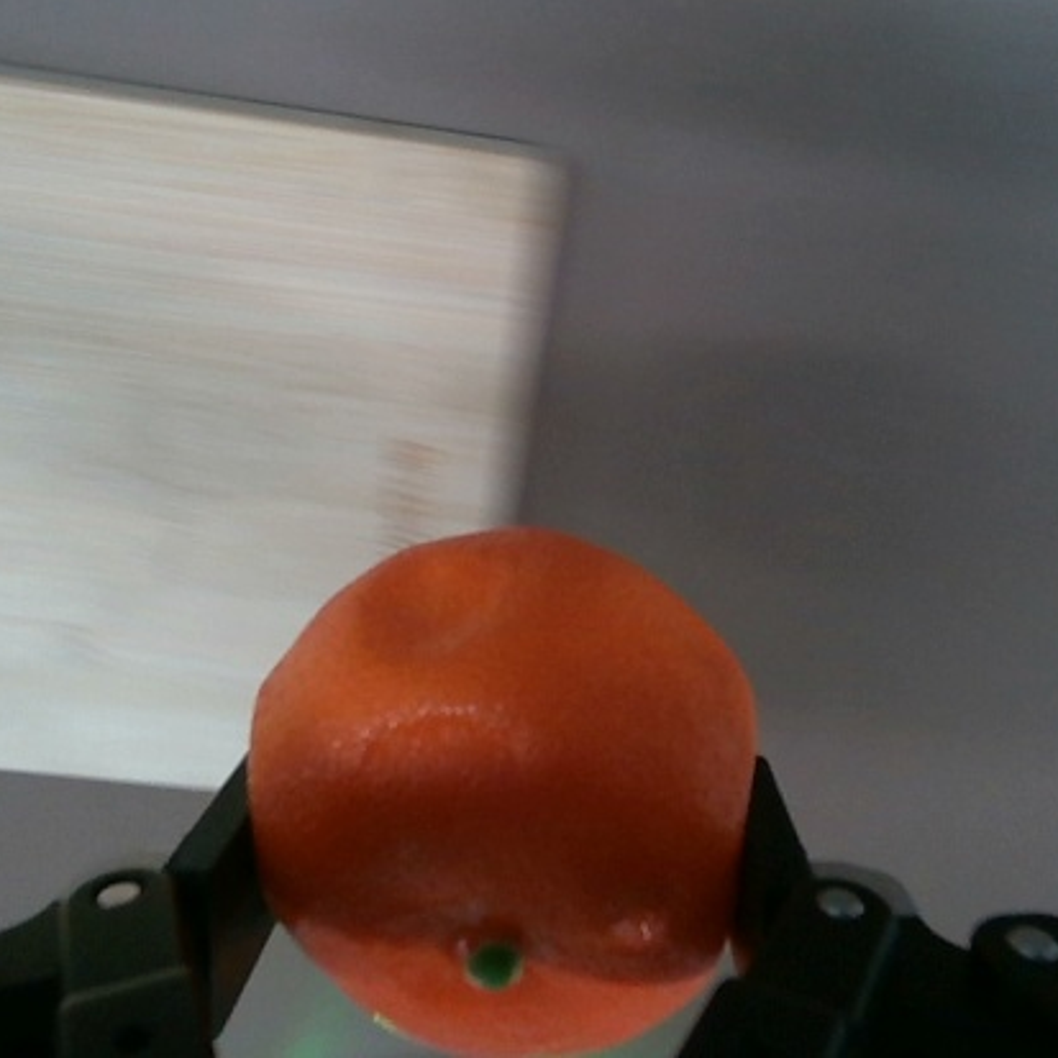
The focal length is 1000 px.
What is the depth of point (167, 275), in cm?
25.4
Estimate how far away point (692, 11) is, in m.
0.236
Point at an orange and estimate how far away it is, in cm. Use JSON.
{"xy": [500, 749], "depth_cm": 11.9}
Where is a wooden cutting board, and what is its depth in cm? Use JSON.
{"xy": [113, 367], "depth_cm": 26.7}
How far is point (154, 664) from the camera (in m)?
0.324
